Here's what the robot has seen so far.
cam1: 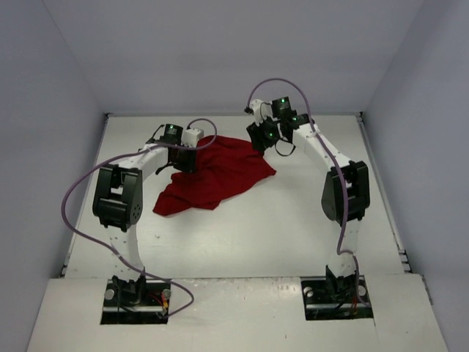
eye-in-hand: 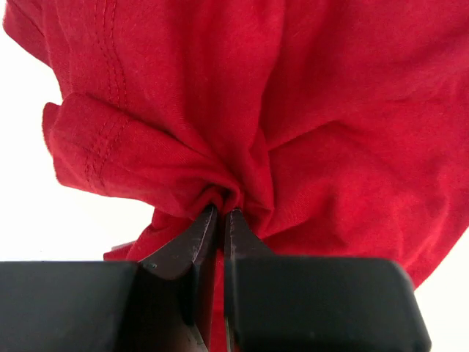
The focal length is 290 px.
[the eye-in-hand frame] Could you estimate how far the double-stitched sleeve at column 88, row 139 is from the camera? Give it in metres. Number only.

0.112

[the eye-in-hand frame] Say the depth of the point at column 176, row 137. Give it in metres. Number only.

0.121

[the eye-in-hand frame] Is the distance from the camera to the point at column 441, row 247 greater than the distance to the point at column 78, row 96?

yep

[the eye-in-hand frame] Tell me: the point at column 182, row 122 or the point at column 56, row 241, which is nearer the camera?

point at column 182, row 122

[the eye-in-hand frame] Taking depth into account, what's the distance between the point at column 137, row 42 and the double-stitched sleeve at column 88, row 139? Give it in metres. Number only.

0.042

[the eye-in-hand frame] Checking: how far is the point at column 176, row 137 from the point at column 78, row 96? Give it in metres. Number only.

0.042

